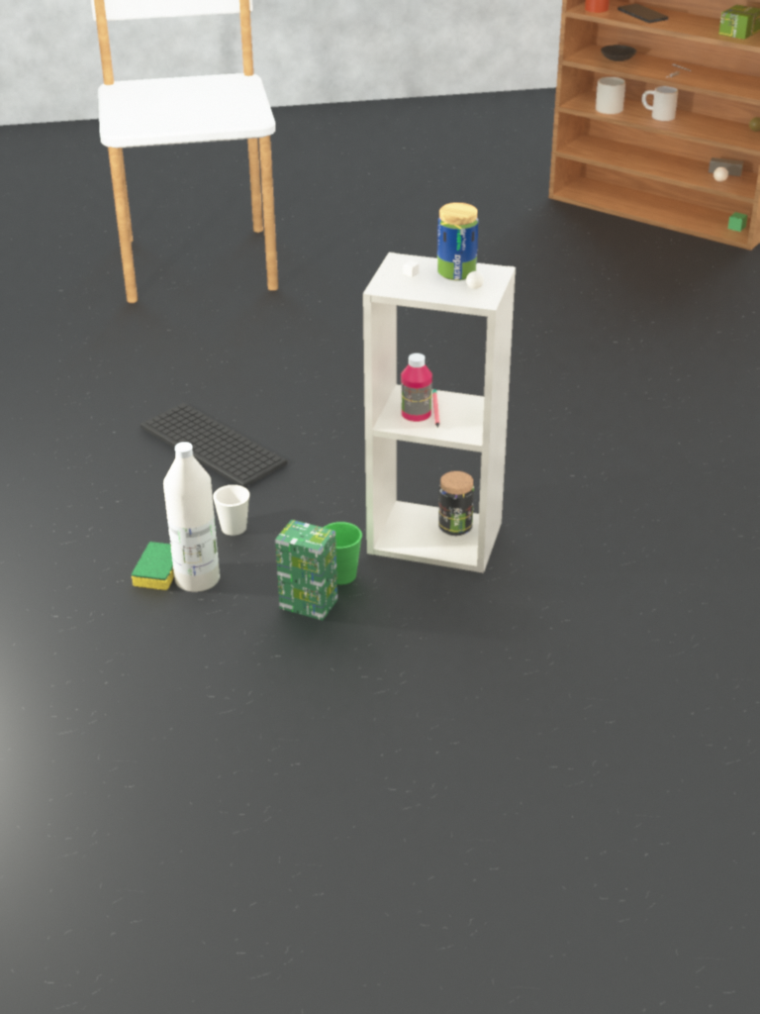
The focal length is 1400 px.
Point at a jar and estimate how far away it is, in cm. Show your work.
Position in the image: (455, 503)
Opposite edges: (456, 471), (456, 535)
Size in pixels = 535 - 471 = 64 px
Actual size ≈ 13.0 cm
Depth = focal length · actual size / size in pixels = 1400 · 13.0 / 64 = 284.4 cm
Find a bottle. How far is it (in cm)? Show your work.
Position in the image: (191, 522)
Opposite edges: (168, 519), (212, 514)
Size in pixels = √((212 - 168)² + (519 - 514)²) = 44 px
Actual size ≈ 8.4 cm
Depth = focal length · actual size / size in pixels = 1400 · 8.4 / 44 = 267.3 cm
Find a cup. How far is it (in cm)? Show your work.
Position in the image: (346, 551)
Opposite edges: (340, 522), (354, 579)
Size in pixels = √((354 - 340)² + (579 - 522)²) = 59 px
Actual size ≈ 11.5 cm
Depth = focal length · actual size / size in pixels = 1400 · 11.5 / 59 = 272.9 cm
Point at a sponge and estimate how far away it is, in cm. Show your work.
Position in the image: (154, 567)
Opposite edges: (138, 563), (173, 567)
Size in pixels = √((173 - 138)² + (567 - 563)²) = 35 px
Actual size ≈ 7.2 cm
Depth = focal length · actual size / size in pixels = 1400 · 7.2 / 35 = 288.0 cm
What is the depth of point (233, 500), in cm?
291.8
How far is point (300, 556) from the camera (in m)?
2.61
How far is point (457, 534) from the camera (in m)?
2.86
